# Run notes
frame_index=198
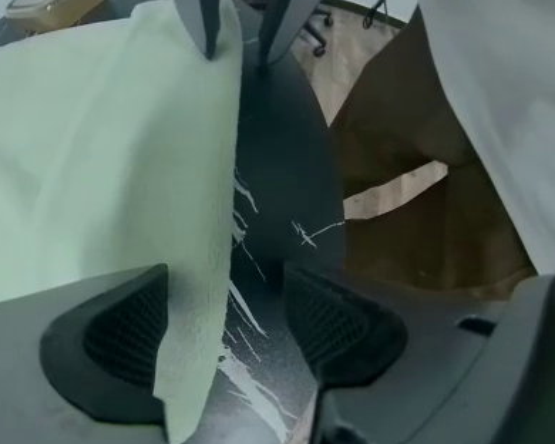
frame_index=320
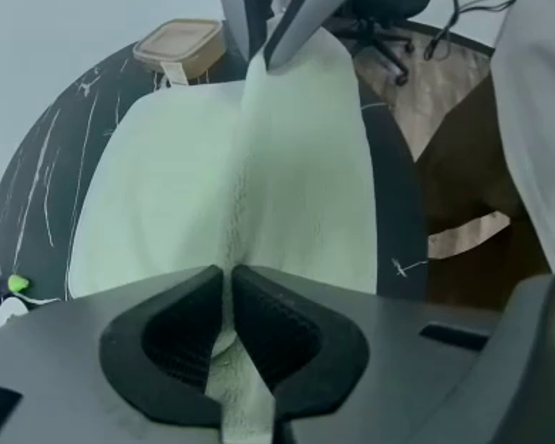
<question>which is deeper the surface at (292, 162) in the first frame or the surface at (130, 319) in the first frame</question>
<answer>The surface at (292, 162) in the first frame</answer>
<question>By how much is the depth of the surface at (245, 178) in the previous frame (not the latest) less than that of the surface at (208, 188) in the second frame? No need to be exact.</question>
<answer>8 centimeters</answer>
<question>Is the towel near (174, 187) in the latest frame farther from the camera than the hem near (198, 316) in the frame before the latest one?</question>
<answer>Yes</answer>
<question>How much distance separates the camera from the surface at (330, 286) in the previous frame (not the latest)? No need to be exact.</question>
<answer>About 8 centimeters</answer>
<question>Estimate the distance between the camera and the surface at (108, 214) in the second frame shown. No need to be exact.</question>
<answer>About 21 centimeters</answer>
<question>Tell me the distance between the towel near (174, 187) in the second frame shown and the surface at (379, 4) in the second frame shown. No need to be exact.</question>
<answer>About 118 centimeters</answer>
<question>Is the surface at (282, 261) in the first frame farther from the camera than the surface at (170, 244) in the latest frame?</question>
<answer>No</answer>
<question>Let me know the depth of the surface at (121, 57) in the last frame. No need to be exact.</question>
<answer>About 30 centimeters</answer>
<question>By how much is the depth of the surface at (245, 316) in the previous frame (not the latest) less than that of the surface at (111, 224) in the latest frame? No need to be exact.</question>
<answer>8 centimeters</answer>
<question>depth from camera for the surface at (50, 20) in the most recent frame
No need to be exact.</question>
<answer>About 19 centimeters</answer>
